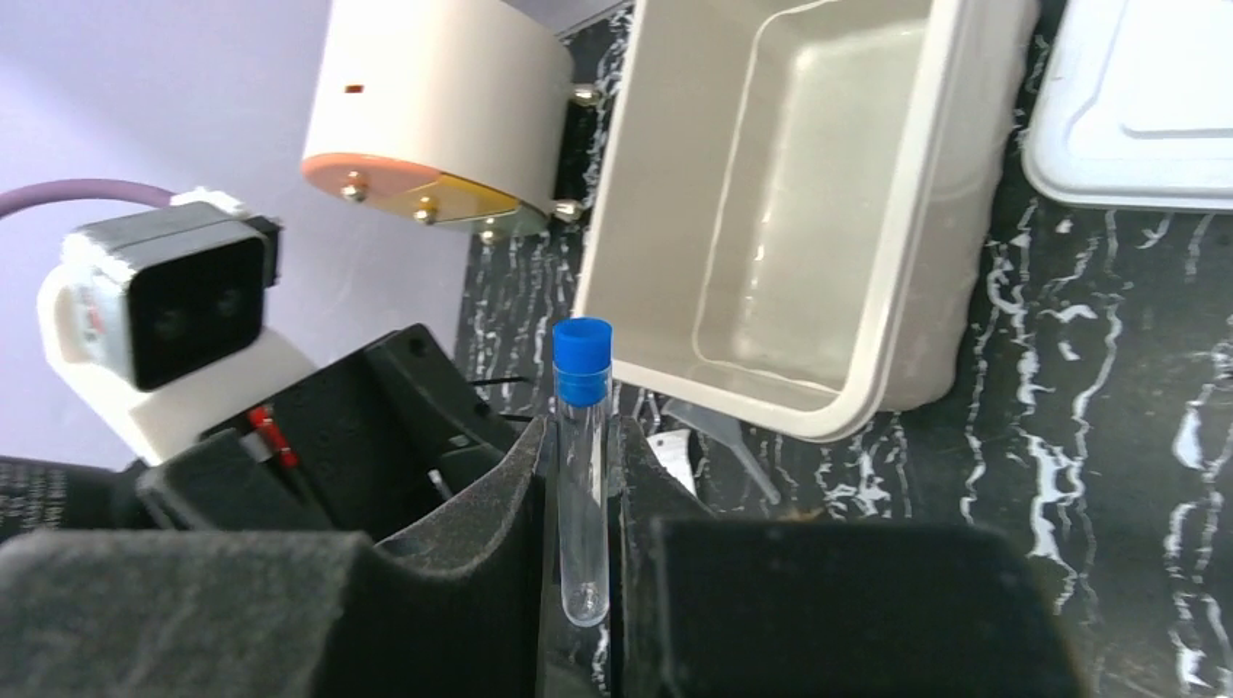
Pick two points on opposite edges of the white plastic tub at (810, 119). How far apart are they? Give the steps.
True size ≈ 23.0 cm
Edges: (607, 154), (983, 233)
Size in pixels = sqrt((983 - 607)^2 + (233 - 154)^2) = 384 px
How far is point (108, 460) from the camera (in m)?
0.67
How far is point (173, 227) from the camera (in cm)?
17.3
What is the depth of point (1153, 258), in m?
0.31
